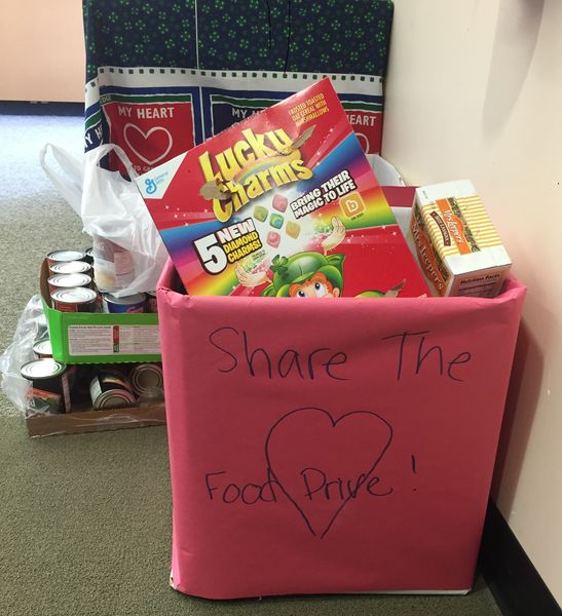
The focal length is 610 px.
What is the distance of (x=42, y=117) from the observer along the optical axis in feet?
13.2

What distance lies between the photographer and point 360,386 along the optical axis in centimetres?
77

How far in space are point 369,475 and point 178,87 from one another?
2.93ft

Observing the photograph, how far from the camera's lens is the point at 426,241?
2.77 feet

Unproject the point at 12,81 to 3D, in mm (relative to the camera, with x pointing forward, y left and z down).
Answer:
(4039, 1763, -1490)

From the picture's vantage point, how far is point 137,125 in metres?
1.30

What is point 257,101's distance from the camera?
1.33 m

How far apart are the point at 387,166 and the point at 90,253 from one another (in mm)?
753

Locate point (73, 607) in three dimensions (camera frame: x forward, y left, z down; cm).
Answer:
(90, 30, 44)

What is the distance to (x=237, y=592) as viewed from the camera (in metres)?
0.91

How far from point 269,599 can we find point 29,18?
4050 mm

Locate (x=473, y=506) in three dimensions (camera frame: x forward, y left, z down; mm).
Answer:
(858, -268, 278)

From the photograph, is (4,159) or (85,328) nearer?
(85,328)

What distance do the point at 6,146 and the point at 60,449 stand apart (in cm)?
264

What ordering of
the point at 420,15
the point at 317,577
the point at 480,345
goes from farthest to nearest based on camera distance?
the point at 420,15, the point at 317,577, the point at 480,345

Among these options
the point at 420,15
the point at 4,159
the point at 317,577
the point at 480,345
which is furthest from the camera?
the point at 4,159

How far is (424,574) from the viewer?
3.00ft

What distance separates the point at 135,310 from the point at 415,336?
2.25 ft

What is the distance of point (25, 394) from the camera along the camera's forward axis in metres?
1.34

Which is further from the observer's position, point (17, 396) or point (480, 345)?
point (17, 396)

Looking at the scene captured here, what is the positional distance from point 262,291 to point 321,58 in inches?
28.8

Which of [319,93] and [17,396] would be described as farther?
[17,396]

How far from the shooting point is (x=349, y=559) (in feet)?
2.93
